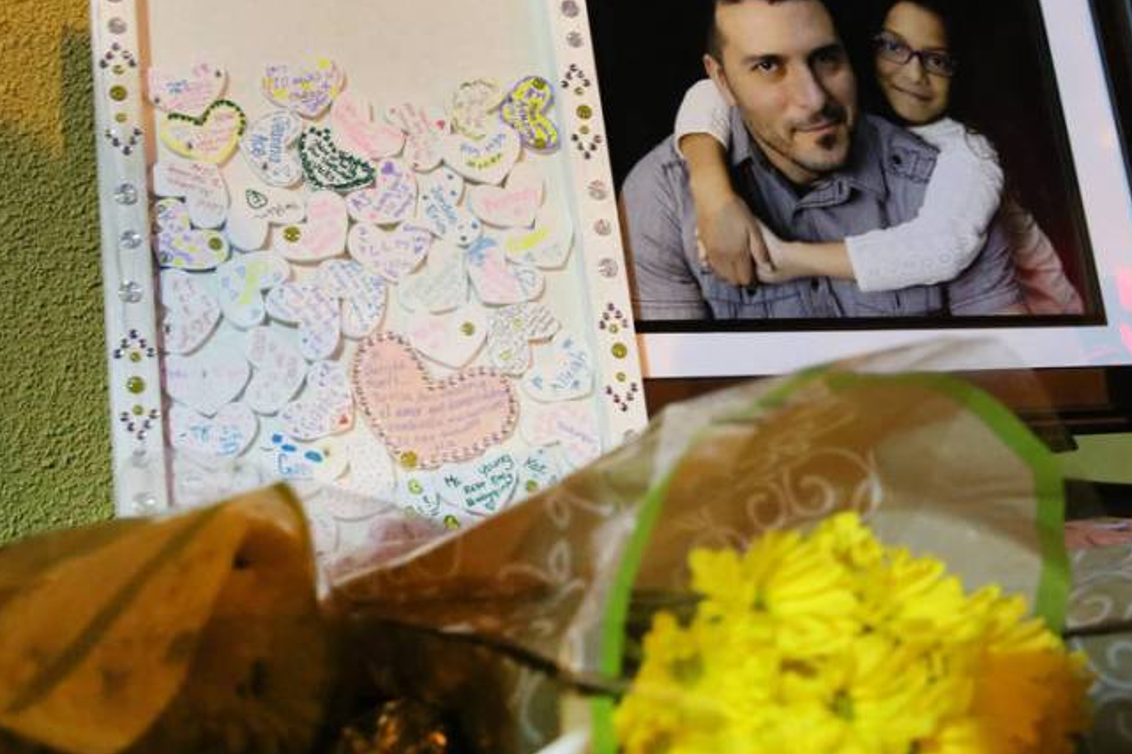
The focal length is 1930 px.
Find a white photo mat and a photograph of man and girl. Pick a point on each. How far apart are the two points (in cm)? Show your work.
White photo mat: at (1076, 106), depth: about 134.8 cm
Photograph of man and girl: at (832, 136), depth: about 125.7 cm
Gap in the image plane: about 18.1 cm
Depth gap = 134.8 - 125.7 = 9.1 cm
Total distance = sqrt(gap in the image plane^2 + depth gap^2) = sqrt(18.1^2 + 9.1^2) = 20.3 cm
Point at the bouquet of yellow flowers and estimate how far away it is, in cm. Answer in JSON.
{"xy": [850, 728], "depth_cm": 77.0}
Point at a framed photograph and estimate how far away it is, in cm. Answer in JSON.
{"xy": [876, 112], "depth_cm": 127.8}
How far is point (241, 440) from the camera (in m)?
1.018
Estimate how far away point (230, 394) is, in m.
1.023
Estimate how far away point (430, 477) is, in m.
1.047
